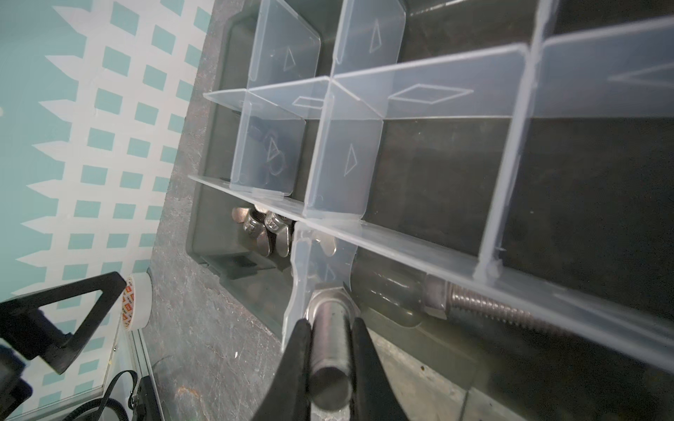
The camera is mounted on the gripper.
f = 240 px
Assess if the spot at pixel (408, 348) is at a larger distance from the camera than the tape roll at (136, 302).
No
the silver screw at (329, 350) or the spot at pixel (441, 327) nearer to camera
silver screw at (329, 350)
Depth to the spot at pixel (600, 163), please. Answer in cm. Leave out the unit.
9.1
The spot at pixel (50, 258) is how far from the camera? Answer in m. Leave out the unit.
0.407
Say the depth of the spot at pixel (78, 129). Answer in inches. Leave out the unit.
14.7
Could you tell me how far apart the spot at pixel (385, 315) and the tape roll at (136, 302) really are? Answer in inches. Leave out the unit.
17.6
